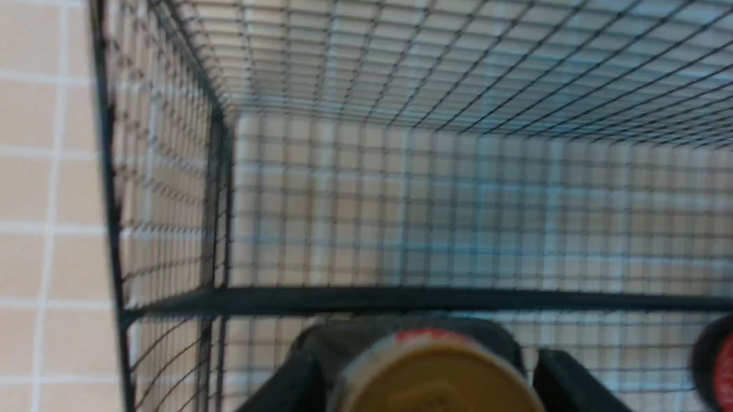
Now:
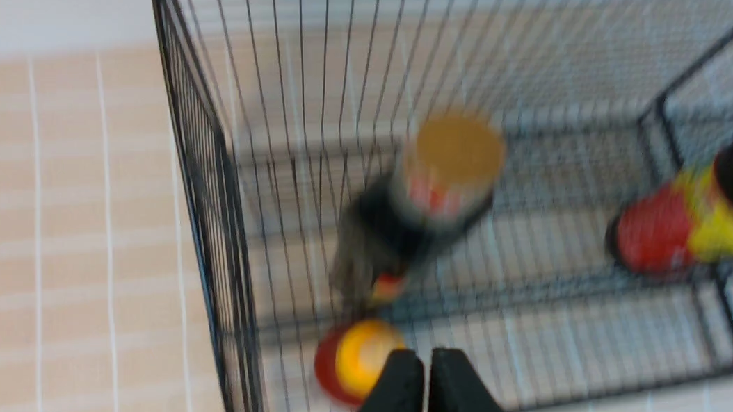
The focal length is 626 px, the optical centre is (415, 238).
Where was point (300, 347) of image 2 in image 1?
hidden
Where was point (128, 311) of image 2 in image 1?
[64, 319]
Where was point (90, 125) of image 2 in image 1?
[42, 45]
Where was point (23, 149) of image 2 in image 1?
out of view
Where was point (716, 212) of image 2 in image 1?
out of view
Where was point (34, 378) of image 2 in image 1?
out of view
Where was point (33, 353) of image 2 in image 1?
out of view
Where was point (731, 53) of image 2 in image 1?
out of view
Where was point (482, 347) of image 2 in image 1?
out of view
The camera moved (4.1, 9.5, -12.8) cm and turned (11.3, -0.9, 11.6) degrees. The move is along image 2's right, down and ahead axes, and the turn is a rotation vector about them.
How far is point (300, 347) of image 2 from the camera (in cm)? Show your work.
Match in image 1: hidden, so can't triangulate
Depth by eye: about 46.4 cm
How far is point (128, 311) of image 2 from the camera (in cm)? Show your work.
Match in image 1: (64, 319)
Lens distortion: small
Corrected for the turn = (64, 319) rotated by (-11.3, 0.9, -11.6) degrees = (94, 521)
Disparity in y = 521 - 311 = 210 px
Pixels from centre = 521 - 238 = 283 px
Depth = (focal length * move down - pixels from centre * move ahead) / disparity = (626 * 9.5 - 283 * (-12.8)) / 210 = (5947 - (-3622.4)) / 210 = 9569.4 / 210 = 45.6 cm
